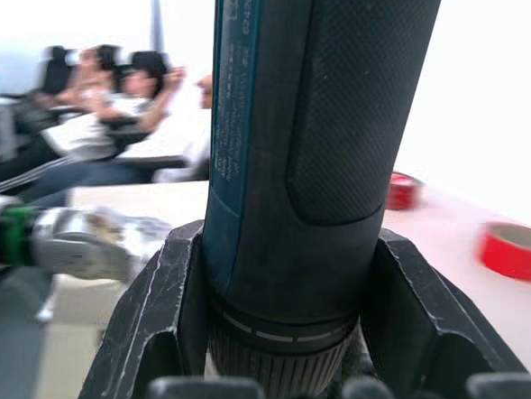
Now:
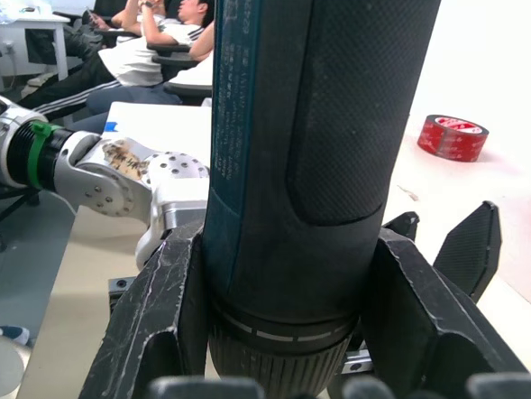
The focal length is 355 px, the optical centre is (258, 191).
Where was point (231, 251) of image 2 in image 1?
on the gripper
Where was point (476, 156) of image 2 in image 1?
[415, 205]
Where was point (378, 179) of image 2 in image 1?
on the gripper
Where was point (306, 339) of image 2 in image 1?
on the gripper
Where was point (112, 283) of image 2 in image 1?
hidden
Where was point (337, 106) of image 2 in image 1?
on the gripper
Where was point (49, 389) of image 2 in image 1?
out of view
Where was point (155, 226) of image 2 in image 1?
hidden
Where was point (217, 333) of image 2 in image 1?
on the gripper
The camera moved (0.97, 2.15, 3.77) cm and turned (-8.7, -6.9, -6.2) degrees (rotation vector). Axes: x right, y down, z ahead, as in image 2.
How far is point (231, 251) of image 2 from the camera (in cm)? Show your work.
Match in image 1: it moves with the camera, so can't triangulate
Depth ≈ 6.8 cm
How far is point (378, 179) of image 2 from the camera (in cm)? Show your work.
Match in image 1: it moves with the camera, so can't triangulate
Depth ≈ 6.4 cm
